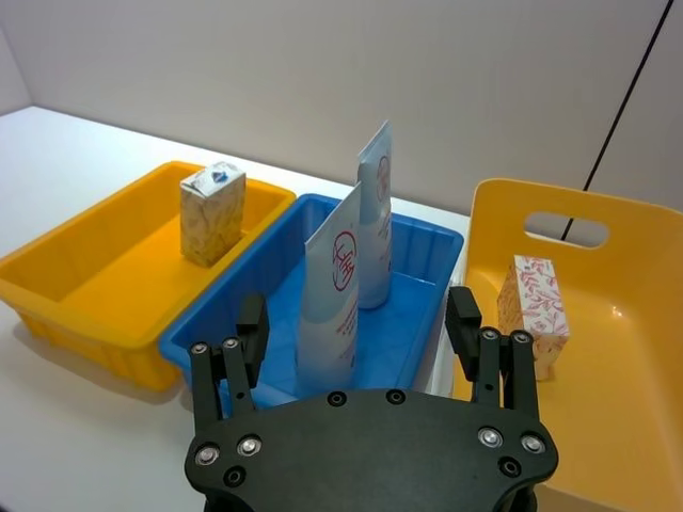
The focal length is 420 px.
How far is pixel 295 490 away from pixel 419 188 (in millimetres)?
524

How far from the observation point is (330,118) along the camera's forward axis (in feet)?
1.87

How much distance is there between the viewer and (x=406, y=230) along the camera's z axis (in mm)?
416

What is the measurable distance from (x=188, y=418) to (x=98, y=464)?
0.06 m

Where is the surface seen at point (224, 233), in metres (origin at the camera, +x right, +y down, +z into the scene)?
(-0.124, -0.022, 0.437)

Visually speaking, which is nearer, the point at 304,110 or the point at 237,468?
the point at 237,468

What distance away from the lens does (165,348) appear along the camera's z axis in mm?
282

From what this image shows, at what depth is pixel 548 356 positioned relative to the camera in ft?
1.13

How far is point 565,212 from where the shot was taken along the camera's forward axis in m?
0.39

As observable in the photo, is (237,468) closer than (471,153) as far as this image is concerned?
Yes

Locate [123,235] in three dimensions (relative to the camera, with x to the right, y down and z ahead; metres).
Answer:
(-0.231, -0.019, 0.437)

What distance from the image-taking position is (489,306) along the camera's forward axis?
41.6 cm

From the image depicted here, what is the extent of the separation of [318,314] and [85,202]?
1.440 feet

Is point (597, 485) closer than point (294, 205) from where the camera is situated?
Yes

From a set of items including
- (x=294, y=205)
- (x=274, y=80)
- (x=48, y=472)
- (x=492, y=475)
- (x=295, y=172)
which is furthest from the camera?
(x=295, y=172)

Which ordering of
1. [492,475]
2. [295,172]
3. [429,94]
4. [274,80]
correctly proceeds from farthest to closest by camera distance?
[295,172] → [274,80] → [429,94] → [492,475]

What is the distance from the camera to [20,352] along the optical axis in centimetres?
35.5

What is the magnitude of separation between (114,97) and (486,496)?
0.79 metres

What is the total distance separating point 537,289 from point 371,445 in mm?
319

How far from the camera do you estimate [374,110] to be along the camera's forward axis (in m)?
0.54

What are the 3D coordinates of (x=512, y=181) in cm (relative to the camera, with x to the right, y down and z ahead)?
(16.0, -6.8, 39.6)

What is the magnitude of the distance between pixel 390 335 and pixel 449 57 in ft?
1.05

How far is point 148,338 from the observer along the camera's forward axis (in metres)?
0.29
